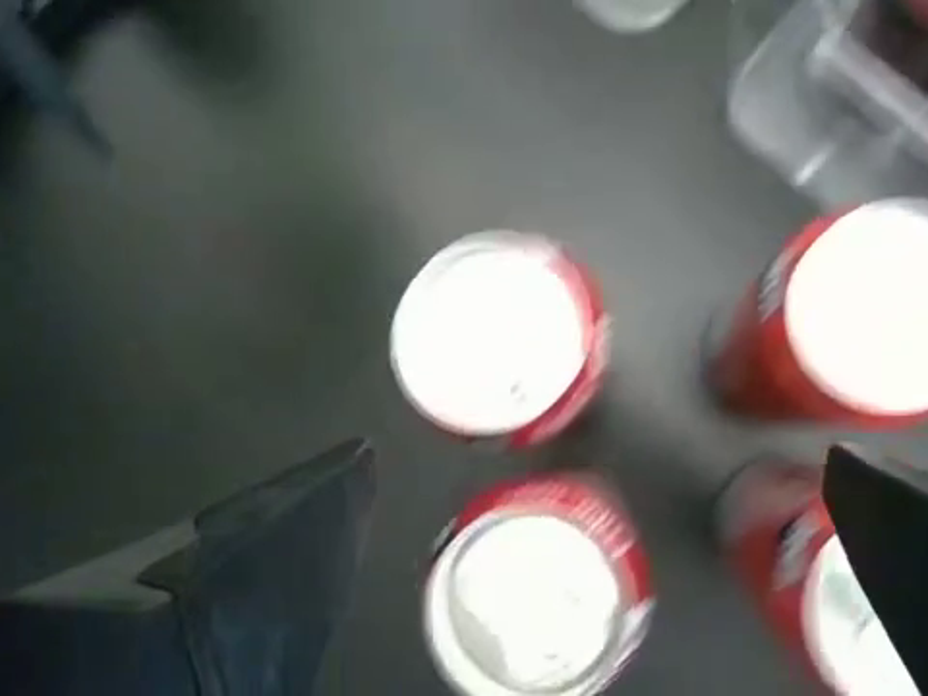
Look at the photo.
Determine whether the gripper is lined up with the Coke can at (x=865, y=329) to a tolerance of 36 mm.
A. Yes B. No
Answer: B
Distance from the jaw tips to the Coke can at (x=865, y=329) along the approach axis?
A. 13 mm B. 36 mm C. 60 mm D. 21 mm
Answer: C
